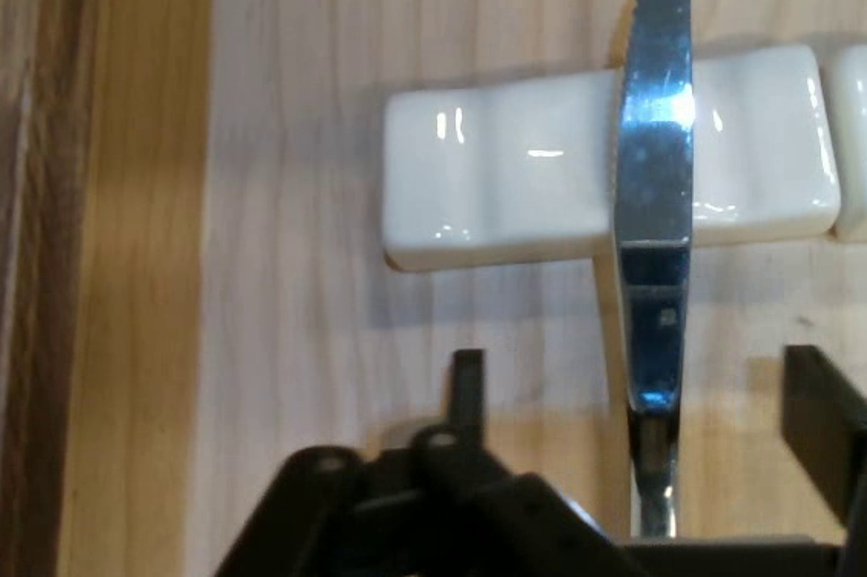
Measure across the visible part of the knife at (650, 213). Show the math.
Physical size ≈ 1.8 cm
Opposite edges: (614, 213), (691, 214)
Size in the image = √((691 - 614)² + (214 - 213)²) = 77 px
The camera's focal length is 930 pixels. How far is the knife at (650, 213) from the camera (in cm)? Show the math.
Depth = focal length × physical size / size in the image = 930 × 1.8 / 77 = 21.7 cm
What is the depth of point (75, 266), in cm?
16.0
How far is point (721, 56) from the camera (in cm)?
25.4
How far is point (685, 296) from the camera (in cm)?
22.7
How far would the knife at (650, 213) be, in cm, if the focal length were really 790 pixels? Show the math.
Depth = focal length × physical size / size in the image = 790 × 1.8 / 77 = 18.5 cm
